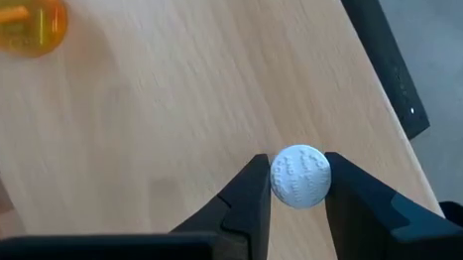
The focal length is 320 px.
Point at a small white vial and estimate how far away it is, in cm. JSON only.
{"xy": [300, 167], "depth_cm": 9.5}
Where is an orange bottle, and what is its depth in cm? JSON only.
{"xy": [6, 12], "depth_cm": 12.6}
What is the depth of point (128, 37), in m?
0.163
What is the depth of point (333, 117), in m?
0.166
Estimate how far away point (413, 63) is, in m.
1.162
